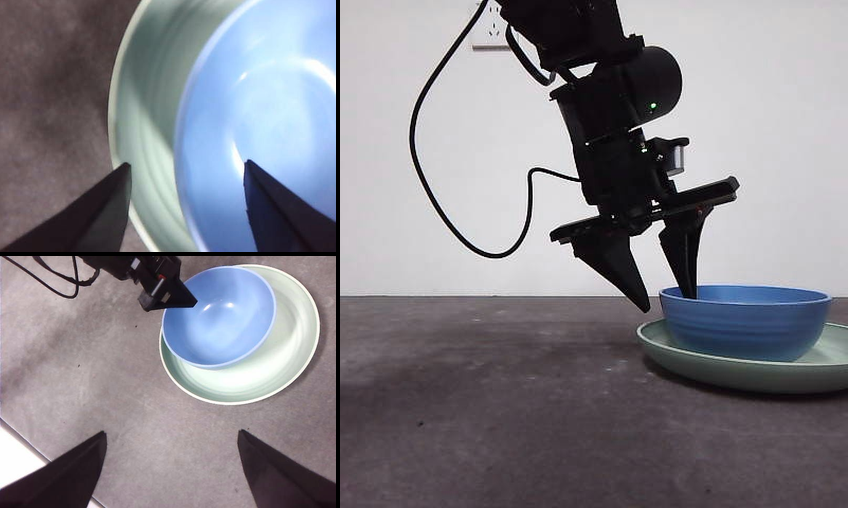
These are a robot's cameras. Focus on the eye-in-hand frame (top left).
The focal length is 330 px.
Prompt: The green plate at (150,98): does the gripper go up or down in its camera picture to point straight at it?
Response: up

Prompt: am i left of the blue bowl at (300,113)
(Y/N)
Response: Y

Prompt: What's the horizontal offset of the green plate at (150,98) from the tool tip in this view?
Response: left 0.8 in

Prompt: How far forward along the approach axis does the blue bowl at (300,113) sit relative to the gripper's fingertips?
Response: about 2.4 in

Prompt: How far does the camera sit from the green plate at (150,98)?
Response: about 6.2 in

